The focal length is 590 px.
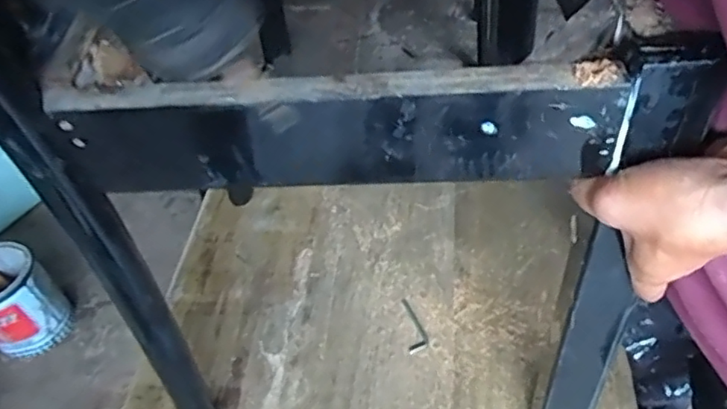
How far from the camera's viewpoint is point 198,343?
71.9 centimetres

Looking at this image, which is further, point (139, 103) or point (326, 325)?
point (326, 325)

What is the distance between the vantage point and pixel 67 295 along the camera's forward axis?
4.779 ft

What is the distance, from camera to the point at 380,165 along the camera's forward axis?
0.35m

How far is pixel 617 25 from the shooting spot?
1.115ft

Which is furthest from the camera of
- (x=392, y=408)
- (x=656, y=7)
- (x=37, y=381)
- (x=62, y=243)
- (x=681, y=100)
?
(x=62, y=243)

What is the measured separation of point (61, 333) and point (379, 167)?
124.9 centimetres

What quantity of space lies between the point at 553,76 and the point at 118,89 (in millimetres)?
245

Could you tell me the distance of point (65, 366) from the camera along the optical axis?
1315 millimetres

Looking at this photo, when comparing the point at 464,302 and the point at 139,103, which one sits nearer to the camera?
the point at 139,103

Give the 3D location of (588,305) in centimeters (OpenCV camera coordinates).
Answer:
(16.6, 7.4, 42.4)

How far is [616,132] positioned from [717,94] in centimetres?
5.3

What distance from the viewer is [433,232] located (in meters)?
0.79

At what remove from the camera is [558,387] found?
0.50m

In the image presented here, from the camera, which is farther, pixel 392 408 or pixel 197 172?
pixel 392 408

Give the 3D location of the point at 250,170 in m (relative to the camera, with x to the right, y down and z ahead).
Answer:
(-0.069, -0.021, 0.369)

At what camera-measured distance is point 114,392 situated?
127.1 cm

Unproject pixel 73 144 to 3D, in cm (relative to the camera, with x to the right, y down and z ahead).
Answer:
(-17.2, -3.5, 36.3)

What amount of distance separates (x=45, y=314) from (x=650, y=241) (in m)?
1.32

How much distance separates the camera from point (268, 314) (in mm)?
732

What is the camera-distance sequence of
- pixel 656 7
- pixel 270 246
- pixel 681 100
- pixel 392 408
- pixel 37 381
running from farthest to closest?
pixel 37 381 > pixel 270 246 > pixel 392 408 > pixel 656 7 > pixel 681 100

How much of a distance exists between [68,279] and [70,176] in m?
1.33

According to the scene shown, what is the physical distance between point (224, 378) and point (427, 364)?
9.23 inches
